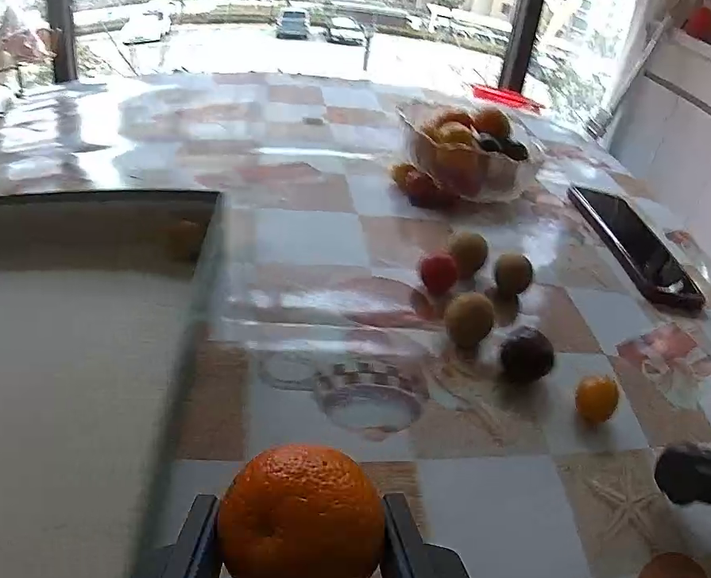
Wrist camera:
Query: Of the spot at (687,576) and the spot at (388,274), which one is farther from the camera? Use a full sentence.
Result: Of the spot at (388,274) and the spot at (687,576), the one with the larger depth is the spot at (388,274).
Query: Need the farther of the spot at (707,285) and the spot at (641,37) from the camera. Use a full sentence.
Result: Between the spot at (707,285) and the spot at (641,37), the more distant from the lens is the spot at (641,37).
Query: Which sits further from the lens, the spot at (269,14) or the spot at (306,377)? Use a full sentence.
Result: Of the spot at (306,377) and the spot at (269,14), the one with the larger depth is the spot at (269,14).
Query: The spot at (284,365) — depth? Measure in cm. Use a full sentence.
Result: The picture puts the spot at (284,365) at a depth of 20.9 cm.
